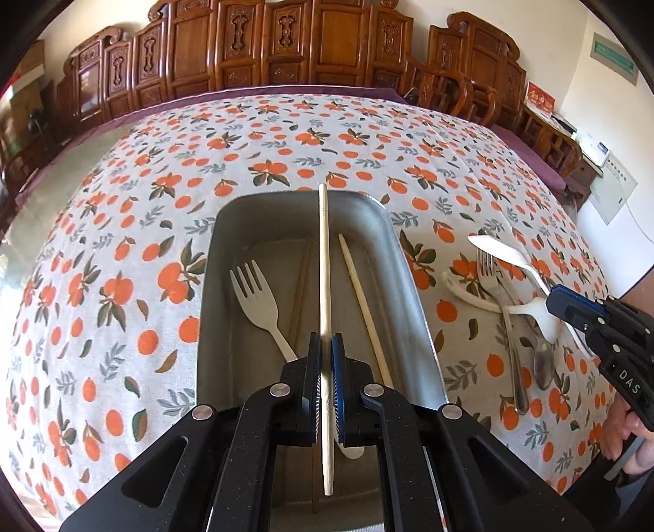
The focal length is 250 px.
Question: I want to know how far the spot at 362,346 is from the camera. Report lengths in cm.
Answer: 17.4cm

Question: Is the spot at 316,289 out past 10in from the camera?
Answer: No

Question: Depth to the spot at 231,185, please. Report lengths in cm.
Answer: 26.1cm

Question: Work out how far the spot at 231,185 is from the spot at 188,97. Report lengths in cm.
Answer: 106.0cm

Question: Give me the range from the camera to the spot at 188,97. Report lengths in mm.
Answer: 808mm

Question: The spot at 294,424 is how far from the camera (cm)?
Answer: 6.7cm

